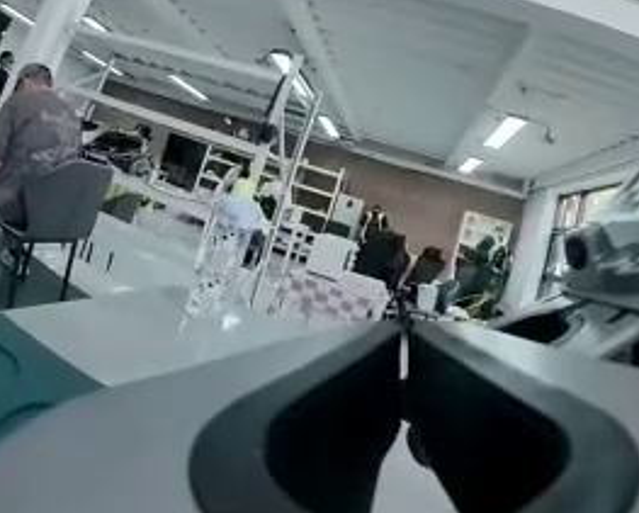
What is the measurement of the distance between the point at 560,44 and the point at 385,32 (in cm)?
155.4

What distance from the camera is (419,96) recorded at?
3918 millimetres

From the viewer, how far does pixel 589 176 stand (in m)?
4.011

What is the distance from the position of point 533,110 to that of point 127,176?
3.775 metres

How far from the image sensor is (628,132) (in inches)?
113.13

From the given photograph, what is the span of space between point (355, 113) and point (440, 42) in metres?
2.663

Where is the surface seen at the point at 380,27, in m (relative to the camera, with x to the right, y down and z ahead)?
(0.479, -1.998, 2.774)

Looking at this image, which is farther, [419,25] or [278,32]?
[278,32]

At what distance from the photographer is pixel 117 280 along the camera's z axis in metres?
3.100

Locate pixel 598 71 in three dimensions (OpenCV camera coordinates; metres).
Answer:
(2.237, -1.379, 2.125)

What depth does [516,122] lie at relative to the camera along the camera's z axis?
10.067 feet

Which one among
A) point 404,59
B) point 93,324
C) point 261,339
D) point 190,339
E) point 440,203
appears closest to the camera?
point 93,324

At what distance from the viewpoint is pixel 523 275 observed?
5127 mm

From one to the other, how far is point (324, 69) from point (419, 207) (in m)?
2.773

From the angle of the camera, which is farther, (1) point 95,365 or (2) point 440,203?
(2) point 440,203

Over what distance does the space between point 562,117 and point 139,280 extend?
14.319 ft

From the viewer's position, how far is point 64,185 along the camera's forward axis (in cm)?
151.1

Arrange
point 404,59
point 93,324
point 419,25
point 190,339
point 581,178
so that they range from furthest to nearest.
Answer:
point 581,178
point 404,59
point 419,25
point 190,339
point 93,324

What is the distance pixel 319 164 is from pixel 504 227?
10.494 ft

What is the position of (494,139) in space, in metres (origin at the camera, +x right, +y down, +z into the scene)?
(2.008, -1.283, 3.748)

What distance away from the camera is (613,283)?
0.131 meters

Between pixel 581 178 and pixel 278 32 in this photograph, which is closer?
pixel 278 32

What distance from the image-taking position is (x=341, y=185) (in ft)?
19.233
